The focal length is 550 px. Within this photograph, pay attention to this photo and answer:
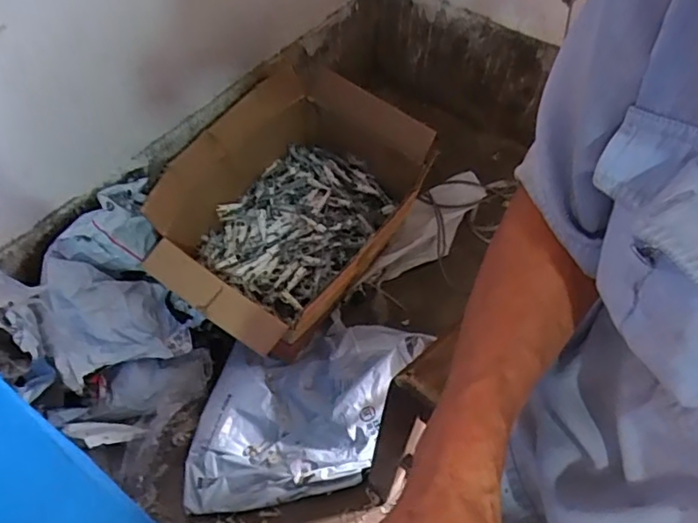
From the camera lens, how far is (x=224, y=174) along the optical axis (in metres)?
1.03

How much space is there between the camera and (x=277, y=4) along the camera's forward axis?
1002 millimetres

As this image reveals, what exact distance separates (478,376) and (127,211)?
76.2 centimetres

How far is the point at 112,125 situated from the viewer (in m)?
0.99

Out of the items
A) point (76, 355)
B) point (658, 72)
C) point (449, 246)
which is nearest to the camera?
point (658, 72)

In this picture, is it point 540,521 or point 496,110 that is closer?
point 540,521

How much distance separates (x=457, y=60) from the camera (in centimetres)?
126.5

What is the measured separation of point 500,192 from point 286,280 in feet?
1.71

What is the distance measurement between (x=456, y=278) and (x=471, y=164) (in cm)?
31.2

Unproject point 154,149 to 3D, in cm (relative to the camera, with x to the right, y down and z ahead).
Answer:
(-34.7, -19.9, 97.8)

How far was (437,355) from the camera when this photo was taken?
0.62 meters

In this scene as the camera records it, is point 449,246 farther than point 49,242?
Yes

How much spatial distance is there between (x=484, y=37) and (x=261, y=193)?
1.967 ft

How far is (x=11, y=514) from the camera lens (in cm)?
32.2

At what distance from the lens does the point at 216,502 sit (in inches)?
34.97

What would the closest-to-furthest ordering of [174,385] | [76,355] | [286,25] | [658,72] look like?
[658,72]
[76,355]
[174,385]
[286,25]

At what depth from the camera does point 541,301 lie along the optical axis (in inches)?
13.79

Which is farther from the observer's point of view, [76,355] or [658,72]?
[76,355]

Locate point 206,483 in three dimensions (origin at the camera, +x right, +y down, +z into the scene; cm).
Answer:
(-23.3, 36.4, 90.1)

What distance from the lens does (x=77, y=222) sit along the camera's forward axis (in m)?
0.87

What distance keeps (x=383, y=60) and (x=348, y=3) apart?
178mm

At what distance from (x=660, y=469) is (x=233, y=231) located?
0.85 metres

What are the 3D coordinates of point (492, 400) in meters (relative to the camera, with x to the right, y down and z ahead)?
(0.082, 0.080, 0.321)
